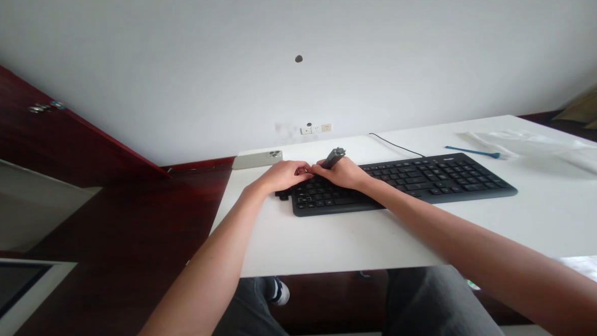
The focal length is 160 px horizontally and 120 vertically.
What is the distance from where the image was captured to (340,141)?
1.726 ft

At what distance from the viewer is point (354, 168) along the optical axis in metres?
0.32

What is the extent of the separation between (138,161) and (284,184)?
1960 millimetres

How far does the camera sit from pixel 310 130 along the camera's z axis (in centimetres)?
137.5

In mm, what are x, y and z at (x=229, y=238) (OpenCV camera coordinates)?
(-109, 148, 245)

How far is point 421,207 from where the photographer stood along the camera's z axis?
25.3 cm

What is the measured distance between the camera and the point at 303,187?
1.230 ft

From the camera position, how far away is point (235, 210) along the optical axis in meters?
0.28

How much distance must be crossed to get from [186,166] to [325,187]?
193.0 cm

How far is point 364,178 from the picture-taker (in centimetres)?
30.5

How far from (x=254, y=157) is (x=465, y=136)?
2.037 feet

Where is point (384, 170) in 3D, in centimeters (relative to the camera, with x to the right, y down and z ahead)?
(20.4, 0.7, 37.8)

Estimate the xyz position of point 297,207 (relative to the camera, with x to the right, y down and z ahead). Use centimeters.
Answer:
(-0.2, 11.3, 33.7)

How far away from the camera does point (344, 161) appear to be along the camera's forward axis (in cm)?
32.6

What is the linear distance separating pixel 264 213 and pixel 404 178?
12.72 inches

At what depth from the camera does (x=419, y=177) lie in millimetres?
352

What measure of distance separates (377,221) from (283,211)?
0.18 metres

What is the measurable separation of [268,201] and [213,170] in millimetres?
1798
